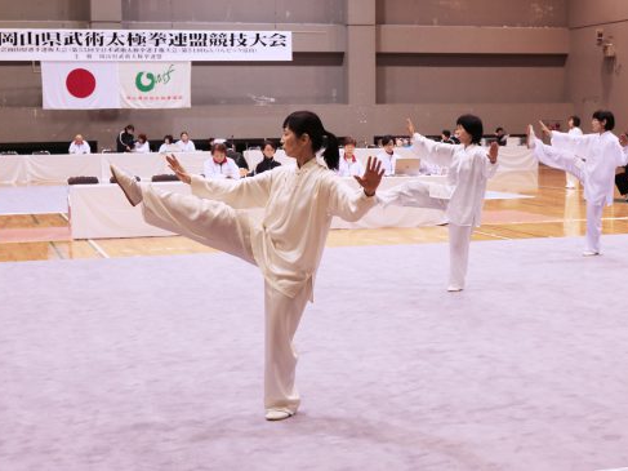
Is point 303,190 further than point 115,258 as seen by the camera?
No

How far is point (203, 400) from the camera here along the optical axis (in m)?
4.97

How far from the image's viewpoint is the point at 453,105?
28.4 m

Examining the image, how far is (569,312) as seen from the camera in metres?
7.32

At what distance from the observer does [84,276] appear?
30.2 feet

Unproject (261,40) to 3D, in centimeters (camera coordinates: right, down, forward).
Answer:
(-144, -529, 2406)

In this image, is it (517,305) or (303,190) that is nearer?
(303,190)

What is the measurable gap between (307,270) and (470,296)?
3828mm

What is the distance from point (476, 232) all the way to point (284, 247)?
8.36 meters

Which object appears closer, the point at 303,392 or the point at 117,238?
the point at 303,392

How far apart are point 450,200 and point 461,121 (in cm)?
74

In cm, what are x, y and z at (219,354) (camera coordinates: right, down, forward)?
(-64, 81, 604)

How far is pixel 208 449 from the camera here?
13.7ft

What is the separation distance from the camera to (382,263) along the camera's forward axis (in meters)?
9.98

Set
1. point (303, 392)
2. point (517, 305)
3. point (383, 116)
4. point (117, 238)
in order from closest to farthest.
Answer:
point (303, 392), point (517, 305), point (117, 238), point (383, 116)

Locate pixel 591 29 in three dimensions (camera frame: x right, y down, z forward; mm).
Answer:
(8873, -6606, 28625)

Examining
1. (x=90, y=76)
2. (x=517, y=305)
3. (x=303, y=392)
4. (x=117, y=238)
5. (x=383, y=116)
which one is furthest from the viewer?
(x=383, y=116)

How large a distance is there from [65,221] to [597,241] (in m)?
8.19

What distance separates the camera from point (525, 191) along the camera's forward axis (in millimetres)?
19003

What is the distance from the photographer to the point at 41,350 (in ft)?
20.2

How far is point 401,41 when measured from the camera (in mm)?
27897

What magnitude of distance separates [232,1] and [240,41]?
3.33 metres

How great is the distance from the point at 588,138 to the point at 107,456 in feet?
26.0
